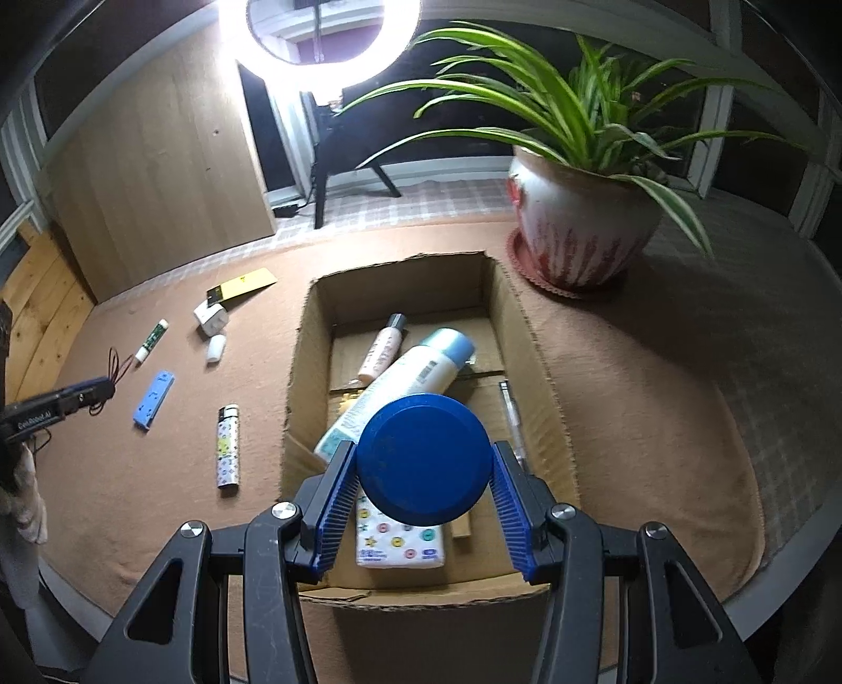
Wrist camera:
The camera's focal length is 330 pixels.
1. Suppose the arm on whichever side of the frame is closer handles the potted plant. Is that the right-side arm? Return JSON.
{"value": "yes"}
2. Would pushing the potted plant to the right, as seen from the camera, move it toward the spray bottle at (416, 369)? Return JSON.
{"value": "no"}
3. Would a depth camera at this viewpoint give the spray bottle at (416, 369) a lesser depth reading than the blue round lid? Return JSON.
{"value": "no"}
